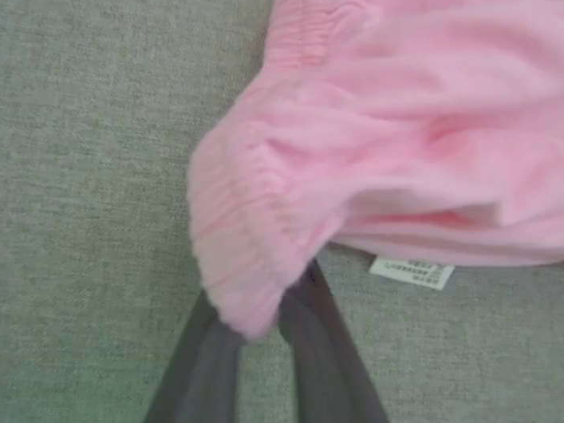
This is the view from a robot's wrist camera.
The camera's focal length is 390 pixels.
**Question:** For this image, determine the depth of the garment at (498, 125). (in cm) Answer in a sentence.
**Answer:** The distance between the lens and the garment at (498, 125) is 13.6 centimetres.

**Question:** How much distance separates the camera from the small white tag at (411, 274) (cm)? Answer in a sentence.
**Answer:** The small white tag at (411, 274) sits 13.1 centimetres from the camera.

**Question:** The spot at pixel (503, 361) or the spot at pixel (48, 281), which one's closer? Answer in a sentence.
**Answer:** In this photo, of the spot at pixel (48, 281) and the spot at pixel (503, 361), the one closer to the camera is the spot at pixel (48, 281).

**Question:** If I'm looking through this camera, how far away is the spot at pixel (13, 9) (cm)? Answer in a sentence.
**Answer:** The camera is separated from the spot at pixel (13, 9) by 11.9 centimetres.

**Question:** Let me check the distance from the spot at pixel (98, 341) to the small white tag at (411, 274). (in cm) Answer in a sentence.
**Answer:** The real-world distance between the spot at pixel (98, 341) and the small white tag at (411, 274) is approximately 9.7 centimetres.

